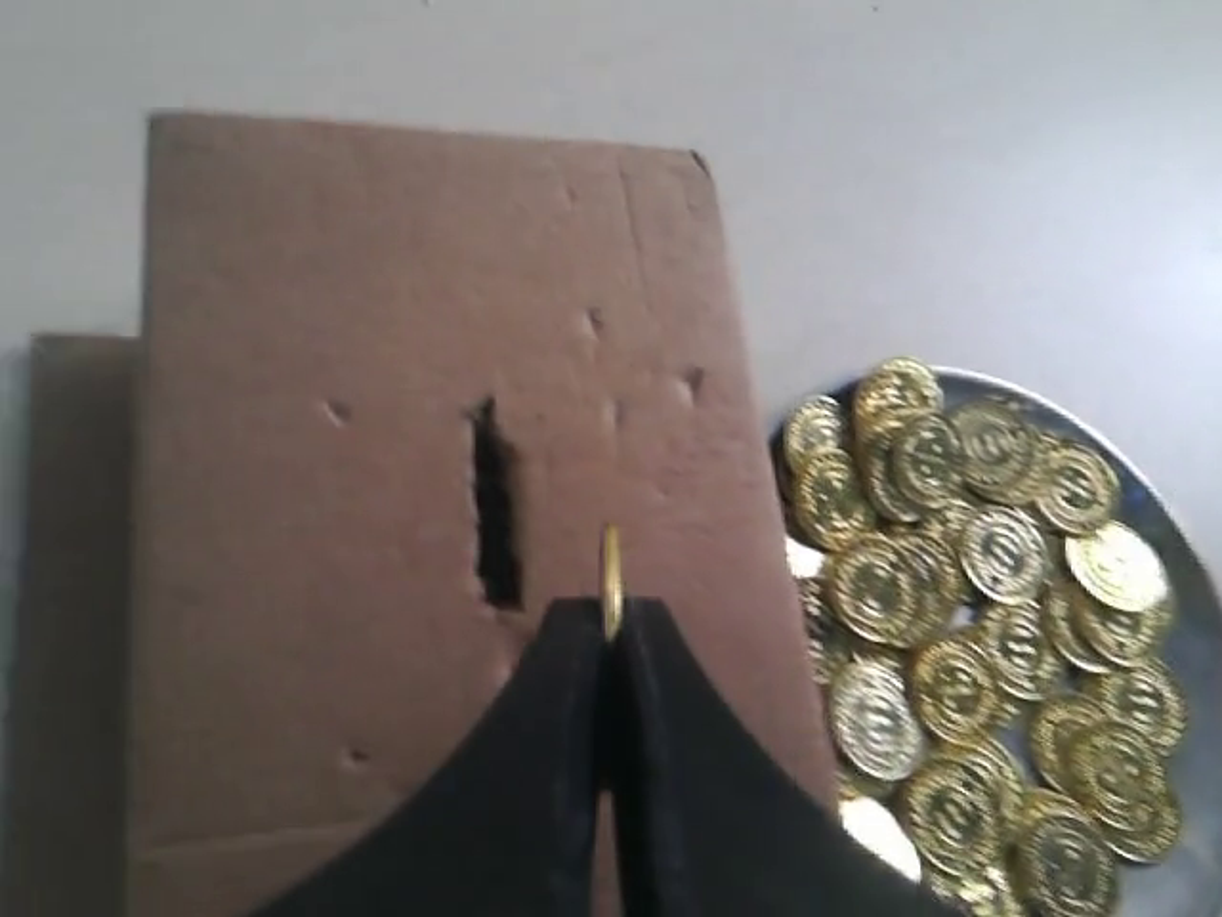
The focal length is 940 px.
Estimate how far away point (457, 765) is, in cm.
7.9
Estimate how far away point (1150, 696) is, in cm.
33.1
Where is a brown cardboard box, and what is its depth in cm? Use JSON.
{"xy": [417, 335], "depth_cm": 20.5}
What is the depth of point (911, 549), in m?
0.326
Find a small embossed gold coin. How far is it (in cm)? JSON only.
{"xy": [1003, 543], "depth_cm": 33.9}
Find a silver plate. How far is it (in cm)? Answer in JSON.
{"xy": [1194, 772], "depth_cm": 32.3}
